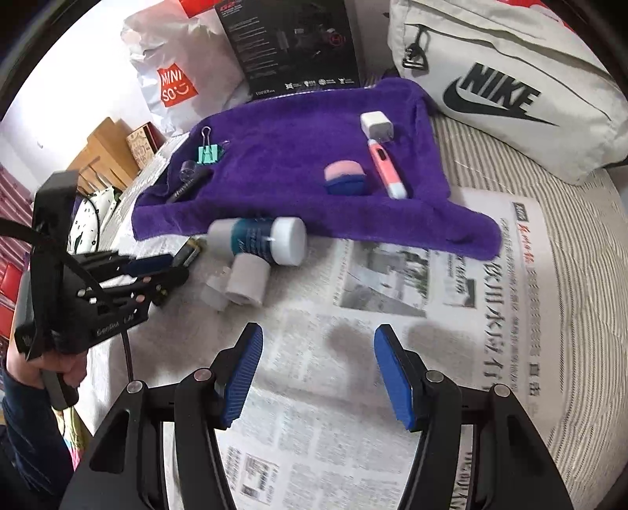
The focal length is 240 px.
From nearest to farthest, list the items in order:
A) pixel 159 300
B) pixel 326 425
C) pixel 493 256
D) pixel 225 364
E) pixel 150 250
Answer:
pixel 225 364 → pixel 326 425 → pixel 493 256 → pixel 159 300 → pixel 150 250

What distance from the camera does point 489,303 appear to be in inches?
5.43

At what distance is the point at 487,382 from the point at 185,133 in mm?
606

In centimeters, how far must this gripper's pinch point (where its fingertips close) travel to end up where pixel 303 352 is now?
3.5

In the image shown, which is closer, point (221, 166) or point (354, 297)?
point (354, 297)

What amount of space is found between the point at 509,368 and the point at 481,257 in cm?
8.4

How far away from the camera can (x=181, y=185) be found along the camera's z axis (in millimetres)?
277

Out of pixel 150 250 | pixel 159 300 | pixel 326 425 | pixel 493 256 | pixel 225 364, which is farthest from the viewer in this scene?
pixel 150 250

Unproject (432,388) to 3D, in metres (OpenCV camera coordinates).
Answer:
(0.038, 0.041, 0.068)

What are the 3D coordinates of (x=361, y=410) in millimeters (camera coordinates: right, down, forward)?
(25, 87, 126)

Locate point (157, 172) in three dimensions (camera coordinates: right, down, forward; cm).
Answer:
(-30.3, -17.8, 35.4)

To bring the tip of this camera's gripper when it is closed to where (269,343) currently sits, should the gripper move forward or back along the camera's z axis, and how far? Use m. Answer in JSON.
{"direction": "forward", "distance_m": 0.034}

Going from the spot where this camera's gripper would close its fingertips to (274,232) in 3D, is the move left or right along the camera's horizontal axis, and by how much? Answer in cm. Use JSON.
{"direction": "left", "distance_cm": 3.3}

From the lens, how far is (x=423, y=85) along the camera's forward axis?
0.220 metres

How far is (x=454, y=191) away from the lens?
186mm

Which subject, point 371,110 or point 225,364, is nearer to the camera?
point 225,364

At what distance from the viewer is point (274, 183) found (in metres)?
0.235

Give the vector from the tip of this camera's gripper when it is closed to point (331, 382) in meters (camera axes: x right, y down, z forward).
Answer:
(0.007, 0.036, 0.011)

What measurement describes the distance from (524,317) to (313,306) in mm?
159

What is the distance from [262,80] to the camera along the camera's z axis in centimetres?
34.2

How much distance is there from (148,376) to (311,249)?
0.189 meters

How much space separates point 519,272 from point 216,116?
444mm

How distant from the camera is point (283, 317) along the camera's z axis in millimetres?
171

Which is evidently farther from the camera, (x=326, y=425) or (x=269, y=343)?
(x=269, y=343)

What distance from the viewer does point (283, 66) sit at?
310 millimetres

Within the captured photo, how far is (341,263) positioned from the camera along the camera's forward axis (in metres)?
0.182

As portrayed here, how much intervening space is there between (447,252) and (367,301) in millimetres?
73
